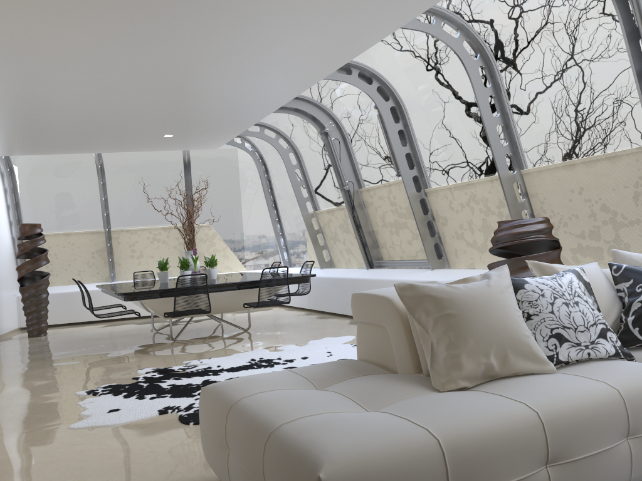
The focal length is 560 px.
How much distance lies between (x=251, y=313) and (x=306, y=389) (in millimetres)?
7580

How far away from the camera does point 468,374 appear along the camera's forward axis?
7.78 feet

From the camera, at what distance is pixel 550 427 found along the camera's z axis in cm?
203

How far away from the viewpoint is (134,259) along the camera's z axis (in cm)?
1076

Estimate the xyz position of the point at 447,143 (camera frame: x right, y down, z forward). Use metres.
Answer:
(1.45, -1.11, 6.38)

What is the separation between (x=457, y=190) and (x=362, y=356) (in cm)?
370

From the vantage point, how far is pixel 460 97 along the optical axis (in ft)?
19.5

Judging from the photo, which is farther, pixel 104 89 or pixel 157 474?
pixel 104 89

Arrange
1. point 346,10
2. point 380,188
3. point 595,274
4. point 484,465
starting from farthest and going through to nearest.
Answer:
point 380,188 → point 346,10 → point 595,274 → point 484,465

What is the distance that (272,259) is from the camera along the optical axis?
11.5m

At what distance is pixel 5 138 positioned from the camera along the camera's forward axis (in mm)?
7605

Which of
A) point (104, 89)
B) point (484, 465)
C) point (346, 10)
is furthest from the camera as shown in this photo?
point (104, 89)

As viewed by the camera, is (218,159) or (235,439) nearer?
(235,439)

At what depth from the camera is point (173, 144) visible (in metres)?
8.85

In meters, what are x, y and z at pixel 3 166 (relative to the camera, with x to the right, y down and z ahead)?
(-5.44, -1.26, 9.52)

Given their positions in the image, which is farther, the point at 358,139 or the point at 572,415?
the point at 358,139

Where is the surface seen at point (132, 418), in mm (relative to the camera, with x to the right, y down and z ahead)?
(-1324, 1250, 3909)

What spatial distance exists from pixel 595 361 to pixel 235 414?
166cm

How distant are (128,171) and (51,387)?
6.00 m

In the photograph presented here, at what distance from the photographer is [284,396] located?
238 centimetres

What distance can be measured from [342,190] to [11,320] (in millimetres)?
6216

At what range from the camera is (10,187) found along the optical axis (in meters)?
9.83

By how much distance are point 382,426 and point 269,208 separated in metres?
9.19
